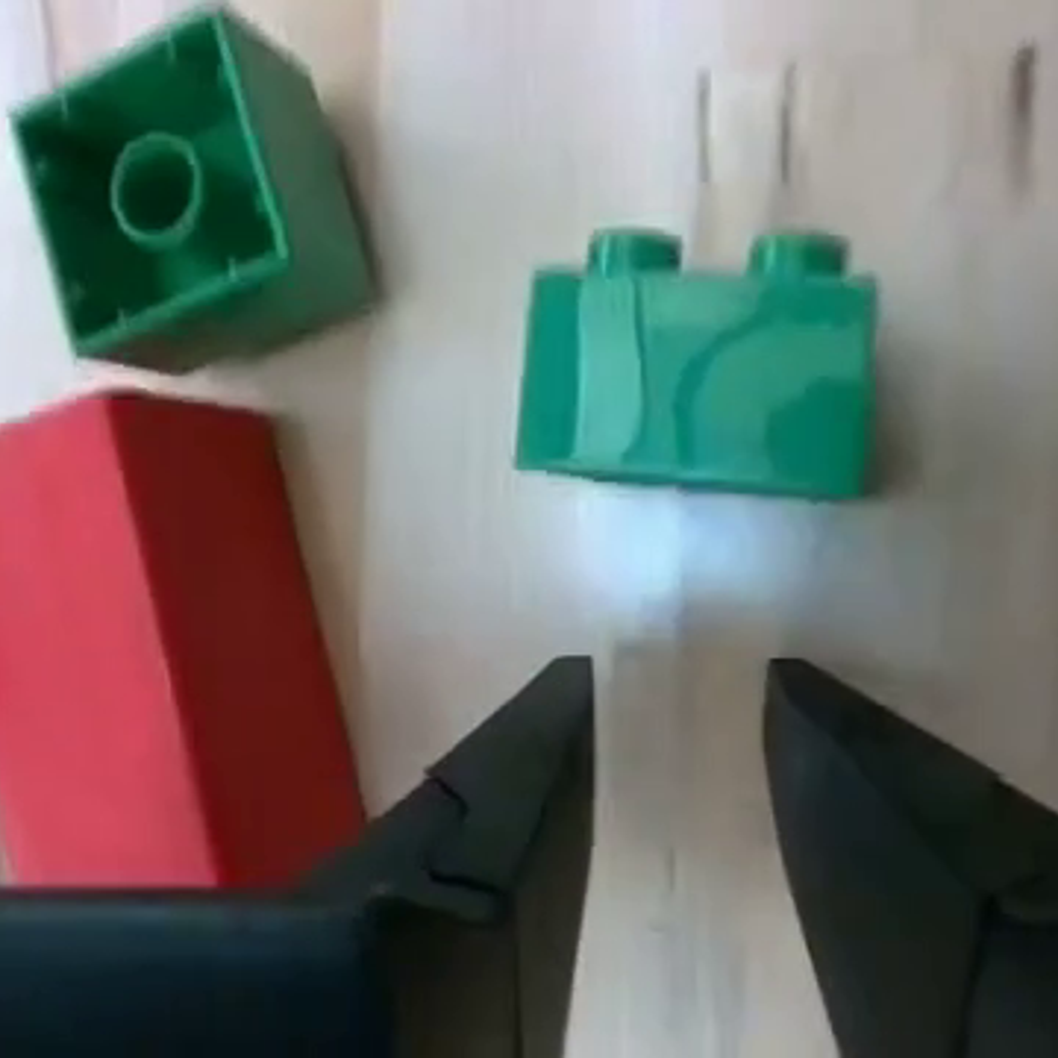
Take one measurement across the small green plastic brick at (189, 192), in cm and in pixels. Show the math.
Physical size ~ 3.6 cm
Endpoints: (43, 233), (335, 152)
Size in the image = sqrt((335 - 43)**2 + (233 - 152)**2) = 303 px
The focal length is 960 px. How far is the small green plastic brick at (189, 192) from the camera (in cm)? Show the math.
Depth = focal length * physical size / size in the image = 960 * 3.6 / 303 = 11.4 cm
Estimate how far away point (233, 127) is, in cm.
11.6
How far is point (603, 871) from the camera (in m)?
0.121
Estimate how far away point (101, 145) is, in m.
0.118
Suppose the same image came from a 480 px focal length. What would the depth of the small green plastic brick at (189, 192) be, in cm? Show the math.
Depth = focal length * physical size / size in the image = 480 * 3.6 / 303 = 5.7 cm
